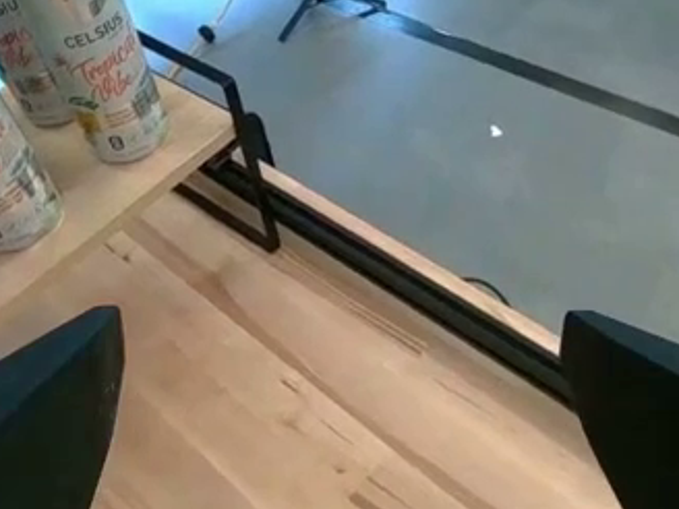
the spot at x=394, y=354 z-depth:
49.9 cm
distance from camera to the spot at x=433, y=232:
169.7 cm
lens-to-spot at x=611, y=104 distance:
191.7 cm
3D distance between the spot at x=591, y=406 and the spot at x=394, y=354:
39.9 cm
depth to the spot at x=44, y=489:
7.7 cm
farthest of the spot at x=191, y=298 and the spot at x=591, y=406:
the spot at x=191, y=298
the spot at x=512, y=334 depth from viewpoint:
48.9 cm
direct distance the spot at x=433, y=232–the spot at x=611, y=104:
68.4 cm
